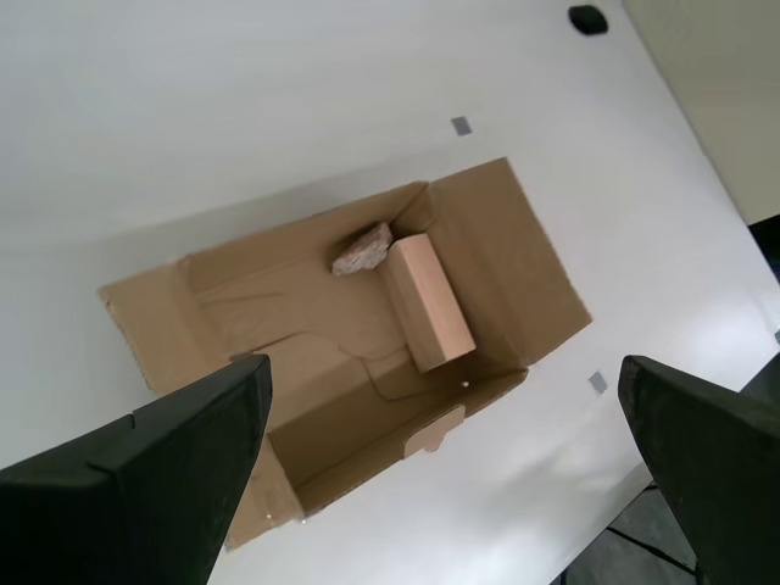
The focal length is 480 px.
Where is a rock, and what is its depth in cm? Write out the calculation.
Position in the image: (367, 252)
Edge pixels: (341, 275), (391, 232)
Size in the image = √((391 - 341)² + (275 - 232)²) = 66 px
Physical size ≈ 6.6 cm
Distance from the camera = focal length · physical size / size in the image = 480 · 6.6 / 66 = 48.0 cm
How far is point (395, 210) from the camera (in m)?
0.48
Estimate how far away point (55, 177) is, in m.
0.41
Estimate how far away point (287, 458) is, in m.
0.42
